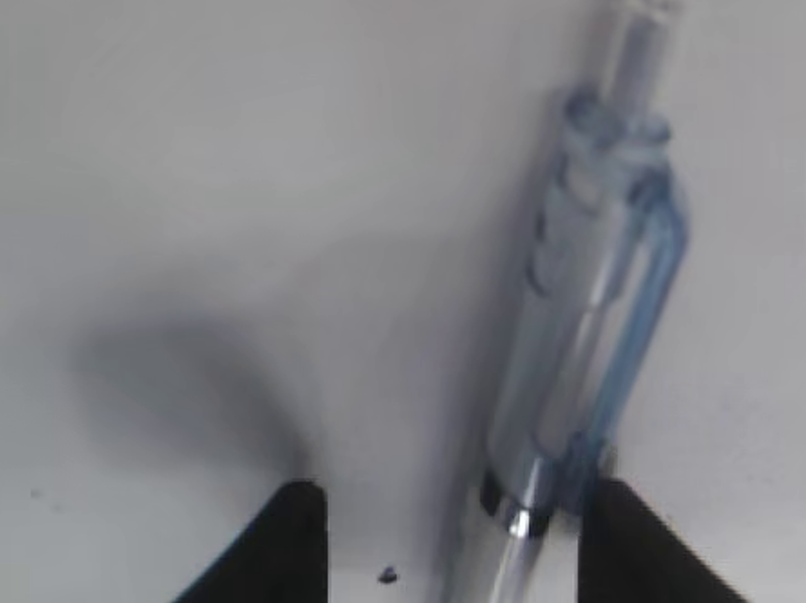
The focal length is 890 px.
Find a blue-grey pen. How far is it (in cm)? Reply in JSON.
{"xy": [607, 247], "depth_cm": 9.8}
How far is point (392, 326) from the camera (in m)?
0.105
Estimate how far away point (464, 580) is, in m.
0.127
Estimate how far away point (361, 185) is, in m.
0.095
